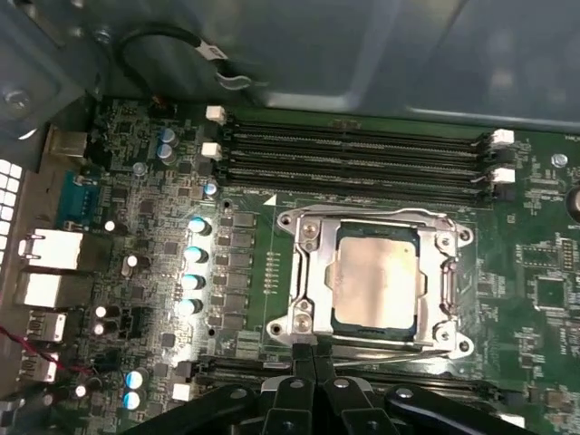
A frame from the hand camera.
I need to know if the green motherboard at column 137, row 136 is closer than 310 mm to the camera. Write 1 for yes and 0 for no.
1
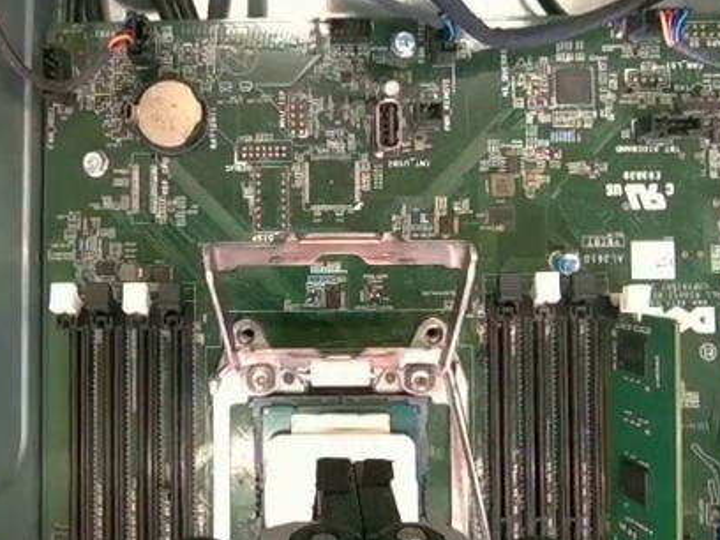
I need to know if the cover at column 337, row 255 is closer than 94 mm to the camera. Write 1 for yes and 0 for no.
0
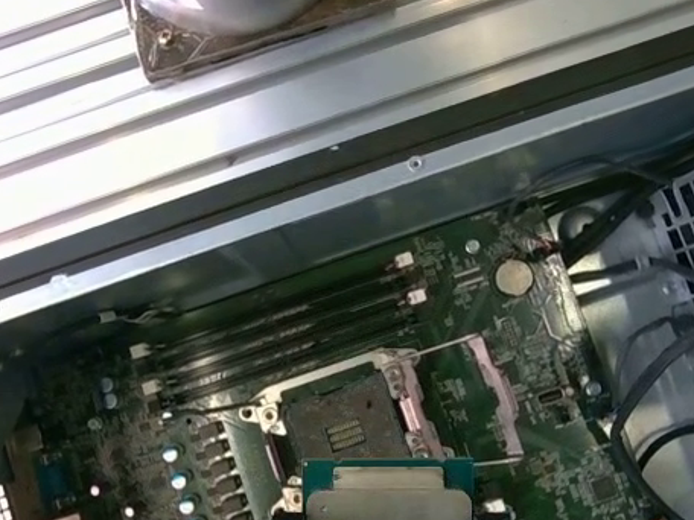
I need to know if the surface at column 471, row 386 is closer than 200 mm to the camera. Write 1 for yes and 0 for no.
0
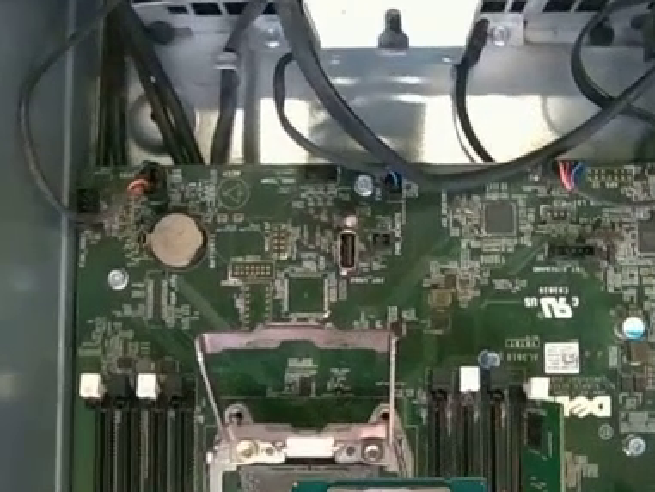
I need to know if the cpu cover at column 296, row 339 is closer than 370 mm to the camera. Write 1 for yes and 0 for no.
1
